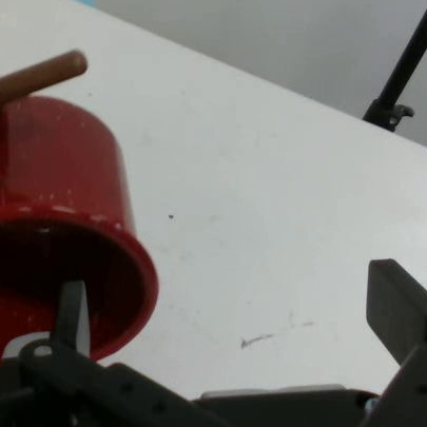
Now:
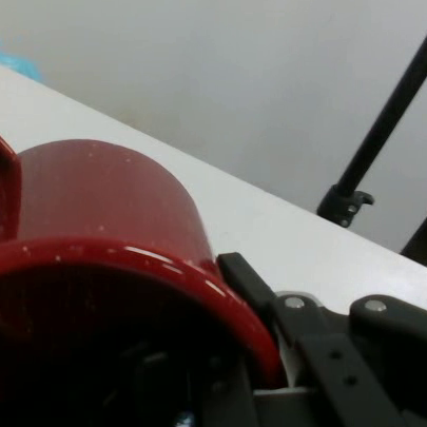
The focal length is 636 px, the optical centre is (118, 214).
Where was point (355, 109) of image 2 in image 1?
[399, 31]
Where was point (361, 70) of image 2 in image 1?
out of view
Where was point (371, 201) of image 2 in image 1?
[411, 114]
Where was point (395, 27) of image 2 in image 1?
out of view
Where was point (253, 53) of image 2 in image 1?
out of view
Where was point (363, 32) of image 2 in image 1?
out of view
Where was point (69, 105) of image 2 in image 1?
[130, 29]
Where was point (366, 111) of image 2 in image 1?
[409, 32]
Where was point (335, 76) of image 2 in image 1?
out of view
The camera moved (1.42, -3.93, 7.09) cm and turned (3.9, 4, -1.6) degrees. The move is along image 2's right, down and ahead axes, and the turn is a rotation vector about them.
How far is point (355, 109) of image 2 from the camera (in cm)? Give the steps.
In image 1: (399, 31)
Lens distortion: too large to triangulate
Depth by eye ≈ 82.9 cm
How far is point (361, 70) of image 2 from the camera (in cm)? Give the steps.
In image 1: out of view, so can't triangulate
Depth by eye ≈ 79.5 cm
